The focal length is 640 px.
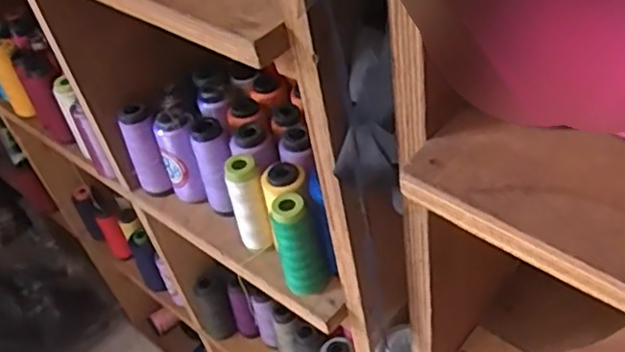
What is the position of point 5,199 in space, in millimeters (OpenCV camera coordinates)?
(-648, 49, 1421)

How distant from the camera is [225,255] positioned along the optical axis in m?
0.712

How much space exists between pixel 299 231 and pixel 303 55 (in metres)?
0.209

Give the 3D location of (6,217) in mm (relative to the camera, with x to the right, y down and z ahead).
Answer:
(-667, 90, 1469)

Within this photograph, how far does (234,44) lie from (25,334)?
1182mm

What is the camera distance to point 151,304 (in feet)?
4.567

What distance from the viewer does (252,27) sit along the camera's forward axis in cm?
41.7

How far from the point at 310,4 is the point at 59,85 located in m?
0.494

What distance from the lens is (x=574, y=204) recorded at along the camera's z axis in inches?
12.73

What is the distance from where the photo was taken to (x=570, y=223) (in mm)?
317

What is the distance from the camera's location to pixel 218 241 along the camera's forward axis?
0.728 meters

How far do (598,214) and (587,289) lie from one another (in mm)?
38

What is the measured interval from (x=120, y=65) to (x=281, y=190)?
0.256 metres

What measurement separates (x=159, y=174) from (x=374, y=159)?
14.44 inches

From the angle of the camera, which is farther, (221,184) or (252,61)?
(221,184)

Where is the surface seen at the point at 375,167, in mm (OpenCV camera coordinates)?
(47, -6, 474)

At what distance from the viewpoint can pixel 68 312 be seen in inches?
55.34

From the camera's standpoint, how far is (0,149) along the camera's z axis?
1352mm

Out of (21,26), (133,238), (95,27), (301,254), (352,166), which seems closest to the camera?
(352,166)

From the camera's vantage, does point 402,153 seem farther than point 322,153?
No

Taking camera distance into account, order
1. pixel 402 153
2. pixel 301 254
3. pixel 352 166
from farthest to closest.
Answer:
pixel 301 254 > pixel 352 166 > pixel 402 153

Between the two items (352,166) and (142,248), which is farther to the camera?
(142,248)

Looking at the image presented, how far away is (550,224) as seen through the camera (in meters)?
0.321
